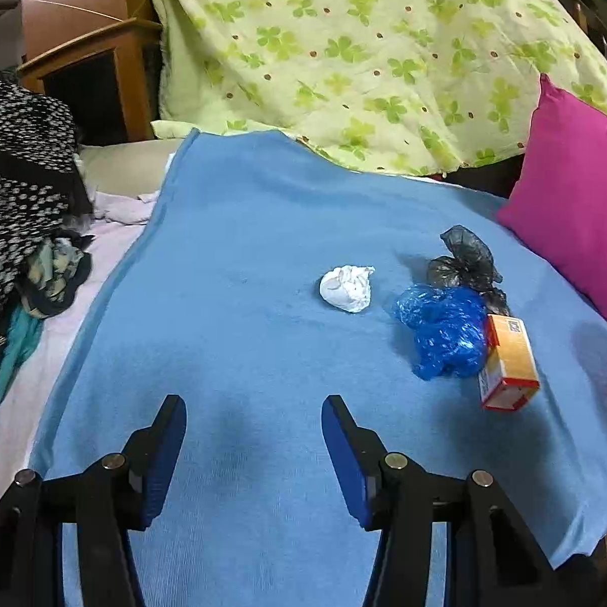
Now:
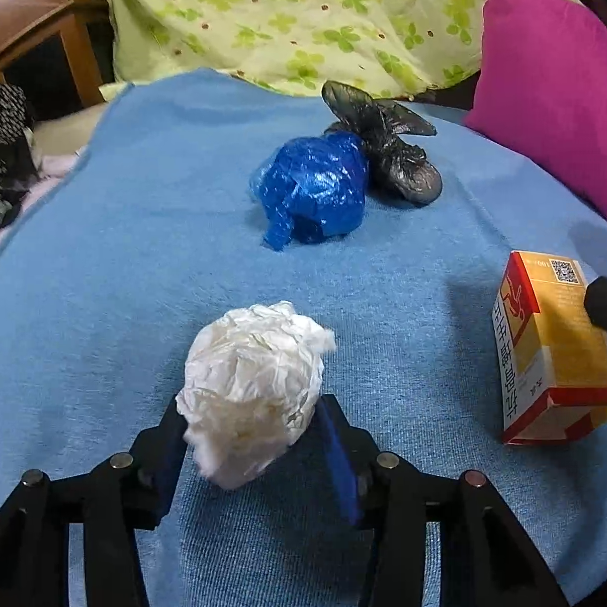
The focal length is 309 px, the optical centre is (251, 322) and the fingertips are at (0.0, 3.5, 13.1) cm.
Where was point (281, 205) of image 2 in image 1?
[439, 354]
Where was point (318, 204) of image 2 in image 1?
[468, 363]
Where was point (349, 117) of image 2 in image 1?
[465, 258]
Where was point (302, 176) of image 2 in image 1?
[462, 344]
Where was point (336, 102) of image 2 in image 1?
[458, 245]
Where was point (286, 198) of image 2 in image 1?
[447, 353]
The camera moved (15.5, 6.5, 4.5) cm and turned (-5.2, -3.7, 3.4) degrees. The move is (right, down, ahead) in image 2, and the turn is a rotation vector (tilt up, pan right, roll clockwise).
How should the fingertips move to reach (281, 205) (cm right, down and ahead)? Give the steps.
Match in image 1: (439, 354)
Lens distortion: too large to triangulate
Depth by eye ≈ 17.5 cm
Right of the camera ≈ 1.8 cm
Down from the camera ≈ -7.0 cm
From the fingertips = (right, down, depth) − fingertips = (1.8, -7.0, 17.5) − (0.0, 3.5, 13.1) = (1.8, -10.5, 4.4) cm
Would the fingertips close on that exact spot? no
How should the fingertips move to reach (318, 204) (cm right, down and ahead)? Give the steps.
Match in image 1: (468, 363)
Lens distortion: too large to triangulate
Depth by eye ≈ 15.8 cm
Right of the camera ≈ 3.7 cm
Down from the camera ≈ -6.5 cm
From the fingertips = (right, down, depth) − fingertips = (3.7, -6.5, 15.8) − (0.0, 3.5, 13.1) = (3.7, -10.0, 2.7) cm
Would the fingertips close on that exact spot? no
